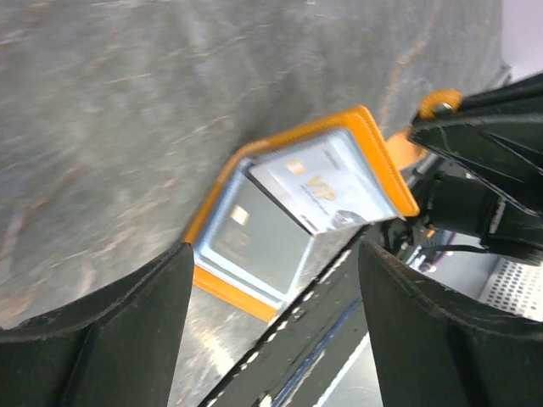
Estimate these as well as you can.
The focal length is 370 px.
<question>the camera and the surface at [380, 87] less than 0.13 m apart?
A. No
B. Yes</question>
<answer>A</answer>
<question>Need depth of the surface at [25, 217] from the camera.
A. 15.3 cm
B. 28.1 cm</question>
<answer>A</answer>
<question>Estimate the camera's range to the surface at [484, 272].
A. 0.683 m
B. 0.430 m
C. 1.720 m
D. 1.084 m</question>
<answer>A</answer>
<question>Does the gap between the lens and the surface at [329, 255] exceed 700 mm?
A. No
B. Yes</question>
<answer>A</answer>
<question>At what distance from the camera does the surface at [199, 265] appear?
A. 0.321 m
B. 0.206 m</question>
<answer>B</answer>
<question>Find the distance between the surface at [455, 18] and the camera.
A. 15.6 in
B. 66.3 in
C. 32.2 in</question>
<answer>A</answer>
